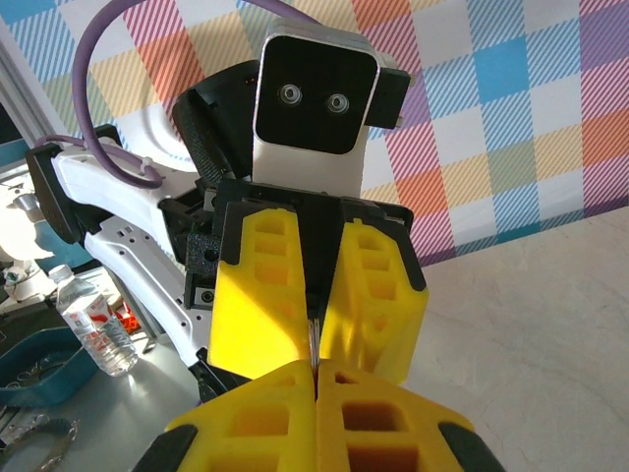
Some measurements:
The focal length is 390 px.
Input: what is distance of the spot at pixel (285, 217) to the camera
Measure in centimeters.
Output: approx. 14.1 centimeters
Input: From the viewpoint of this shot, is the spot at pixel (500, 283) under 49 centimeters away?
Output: no
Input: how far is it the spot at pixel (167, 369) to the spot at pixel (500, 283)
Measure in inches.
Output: approx. 23.5 inches
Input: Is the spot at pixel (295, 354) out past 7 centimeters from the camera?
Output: yes
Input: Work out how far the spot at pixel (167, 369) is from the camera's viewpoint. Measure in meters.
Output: approx. 0.697 meters
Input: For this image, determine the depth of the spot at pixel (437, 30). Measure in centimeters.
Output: approx. 62.2 centimeters
